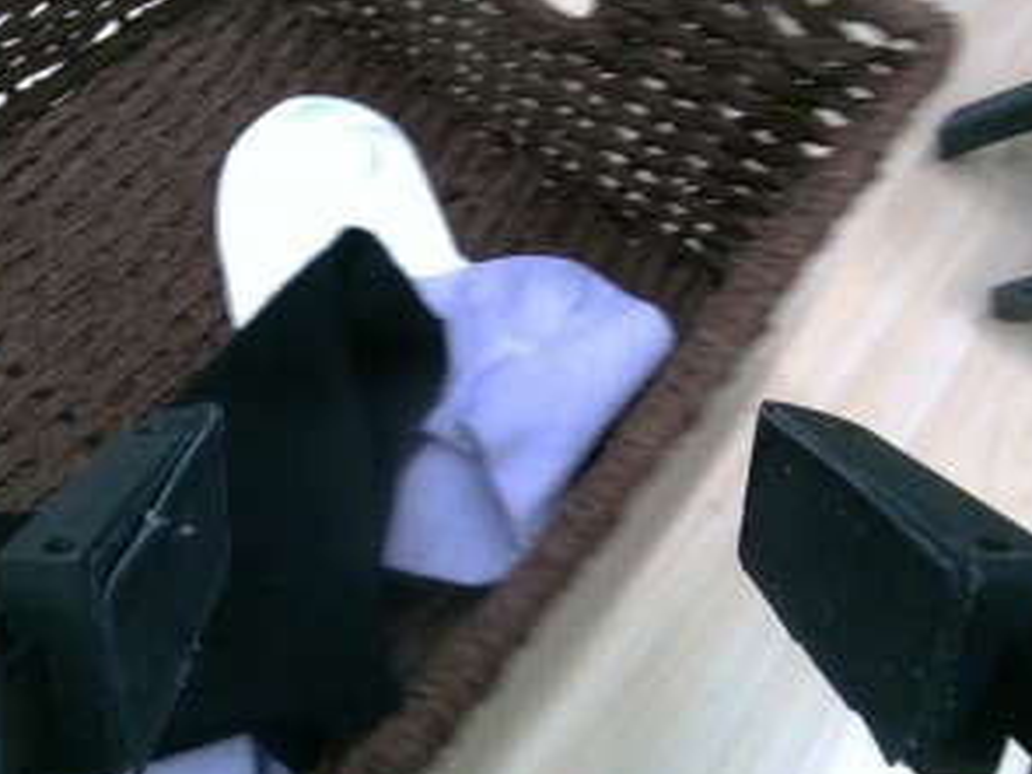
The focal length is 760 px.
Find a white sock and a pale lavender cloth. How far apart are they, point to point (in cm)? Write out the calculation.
White sock: pixel (309, 176), depth: about 27.3 cm
Pale lavender cloth: pixel (529, 394), depth: about 21.5 cm
Offset in the image plane: about 10.6 cm
Depth offset = 27.3 - 21.5 = 5.8 cm
Total distance = sqrt(offset in the image plane^2 + depth offset^2) = sqrt(10.6^2 + 5.8^2) = 12.1 cm
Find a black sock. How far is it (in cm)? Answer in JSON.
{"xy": [327, 439], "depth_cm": 18.0}
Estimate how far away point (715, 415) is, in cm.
27.2
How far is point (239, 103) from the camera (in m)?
0.296
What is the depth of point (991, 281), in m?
0.314
